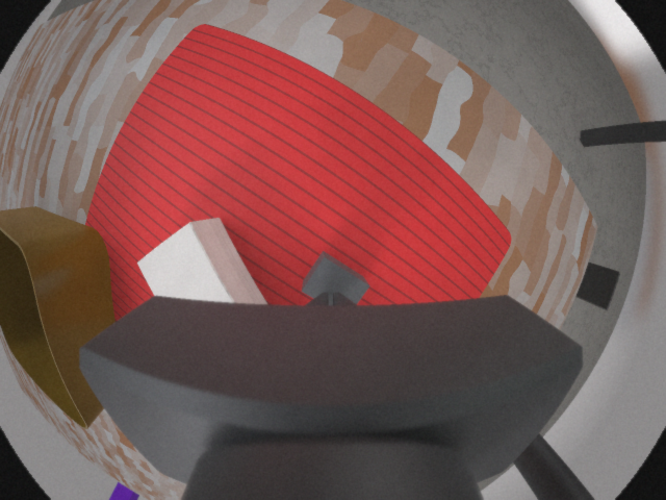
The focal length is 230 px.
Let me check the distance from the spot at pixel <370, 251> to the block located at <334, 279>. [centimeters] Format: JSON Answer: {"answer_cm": 3.3}
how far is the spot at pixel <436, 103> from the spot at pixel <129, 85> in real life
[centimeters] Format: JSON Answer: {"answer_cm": 24.6}
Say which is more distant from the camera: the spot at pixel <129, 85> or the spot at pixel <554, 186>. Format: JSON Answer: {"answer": "spot at pixel <554, 186>"}
